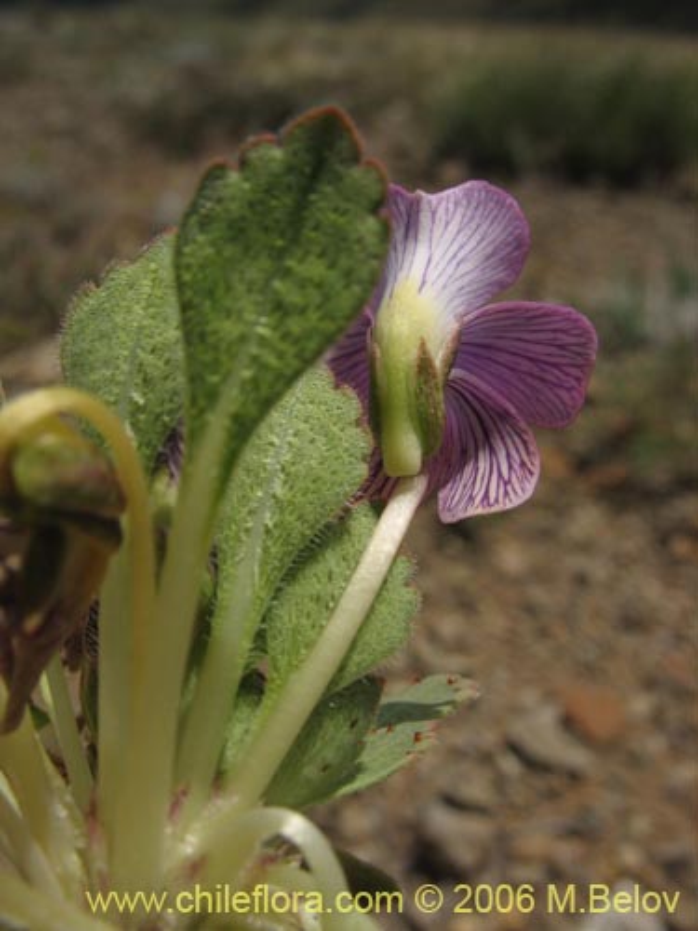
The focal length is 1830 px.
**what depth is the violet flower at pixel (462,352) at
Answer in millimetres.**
115 mm

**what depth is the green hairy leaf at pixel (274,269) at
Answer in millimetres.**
93 mm

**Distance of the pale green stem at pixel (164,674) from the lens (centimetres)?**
9.5 cm

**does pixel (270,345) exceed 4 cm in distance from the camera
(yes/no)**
yes

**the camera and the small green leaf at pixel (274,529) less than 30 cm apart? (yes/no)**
yes

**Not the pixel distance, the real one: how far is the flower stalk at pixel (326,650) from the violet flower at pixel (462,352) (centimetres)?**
2.4 cm

